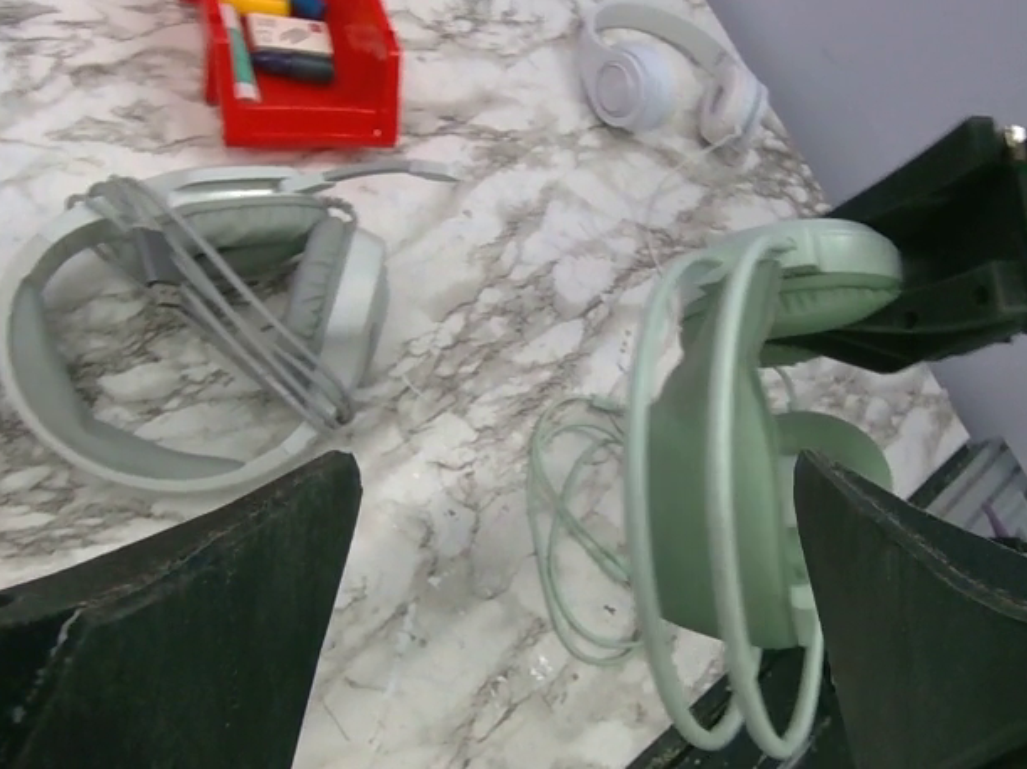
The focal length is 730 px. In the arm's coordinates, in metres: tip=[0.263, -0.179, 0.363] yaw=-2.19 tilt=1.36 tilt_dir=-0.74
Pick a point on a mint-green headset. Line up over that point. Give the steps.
Mint-green headset: pixel (799, 277)
Where the gripper would land: (295, 638)
Gap right in the image ≈ 0.119 m
Gap up in the image ≈ 0.111 m
Image right, in the arm's axes = (cos(yaw), sin(yaw)) = (cos(-2.19), sin(-2.19)) = (-0.580, -0.814)
Image up, in the arm's axes = (-sin(yaw), cos(yaw)) = (0.814, -0.580)
Move = gap right * image right + gap up * image up = 0.119 * (-0.580, -0.814) + 0.111 * (0.814, -0.580) = (0.021, -0.161) m
New position = tip + move = (0.263, -0.179) + (0.021, -0.161) = (0.284, -0.340) m
Distance to move = sqrt(0.021^2 + (-0.161)^2) = 0.162 m
Lined up before moving (within 0.02 m)? 0.162 >= 0.02, so no
